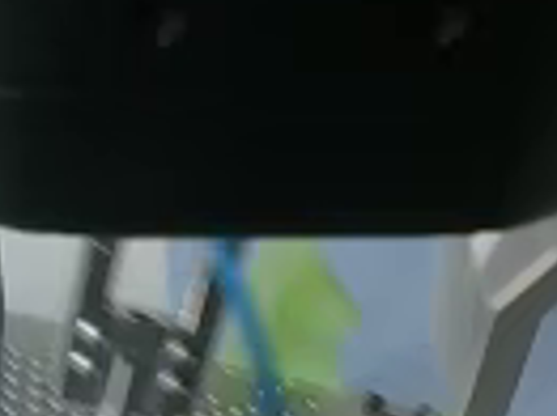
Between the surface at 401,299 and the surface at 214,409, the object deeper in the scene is the surface at 401,299.
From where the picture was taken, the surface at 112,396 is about 267 mm away.
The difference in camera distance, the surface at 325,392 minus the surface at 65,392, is 431 mm.
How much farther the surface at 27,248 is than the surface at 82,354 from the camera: 800 mm.
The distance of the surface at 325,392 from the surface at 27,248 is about 440 mm.
